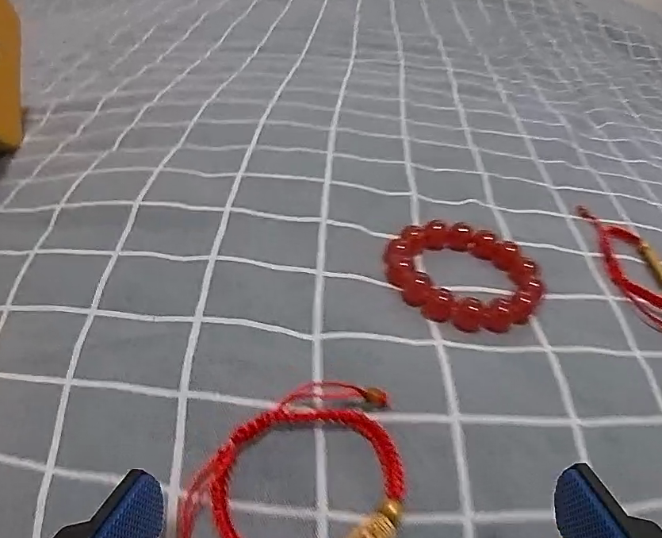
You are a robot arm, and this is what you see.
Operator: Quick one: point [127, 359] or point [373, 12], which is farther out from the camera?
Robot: point [373, 12]
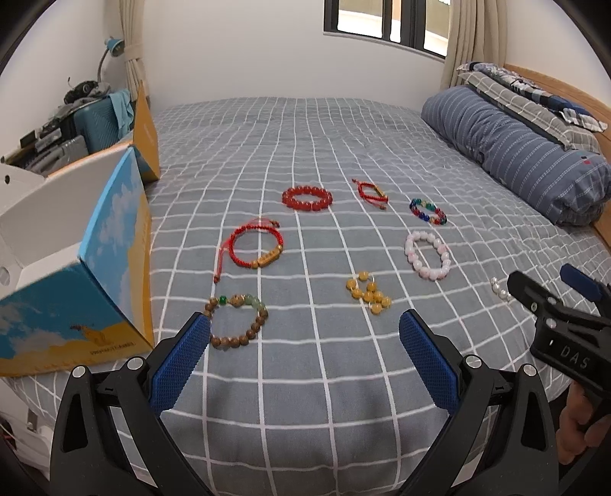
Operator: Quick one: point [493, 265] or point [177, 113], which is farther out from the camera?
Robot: point [177, 113]
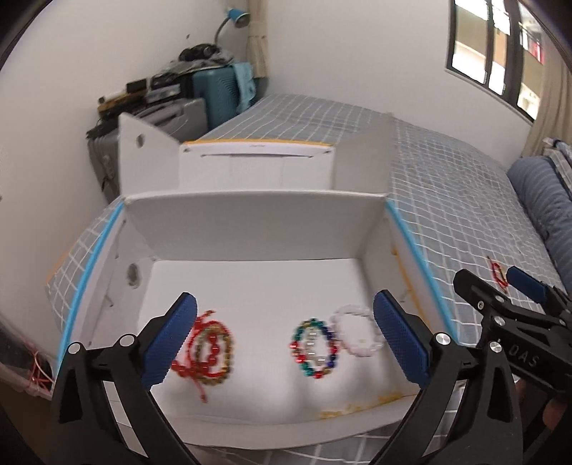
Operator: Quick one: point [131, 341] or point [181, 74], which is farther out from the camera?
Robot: point [181, 74]
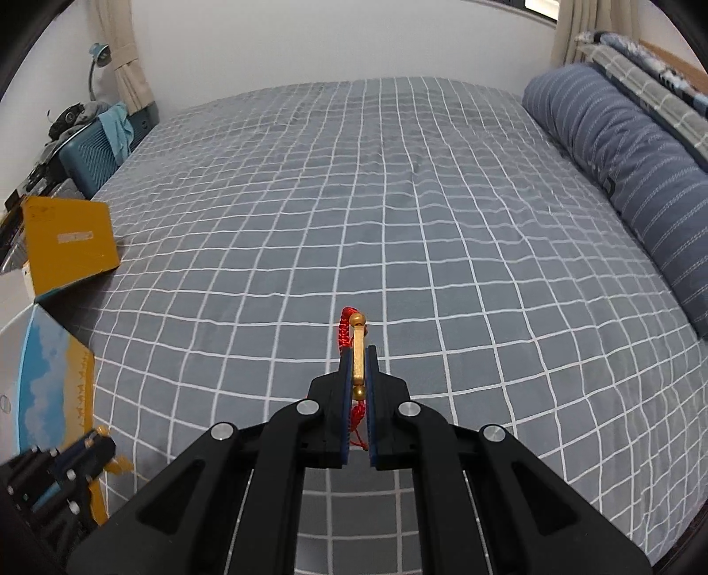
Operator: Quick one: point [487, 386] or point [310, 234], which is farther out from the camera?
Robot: point [310, 234]
